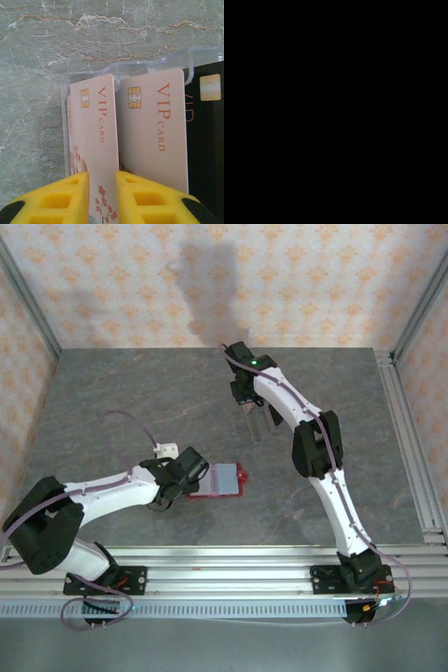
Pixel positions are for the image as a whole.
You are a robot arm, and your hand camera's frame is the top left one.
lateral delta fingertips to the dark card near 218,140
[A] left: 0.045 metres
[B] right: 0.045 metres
B
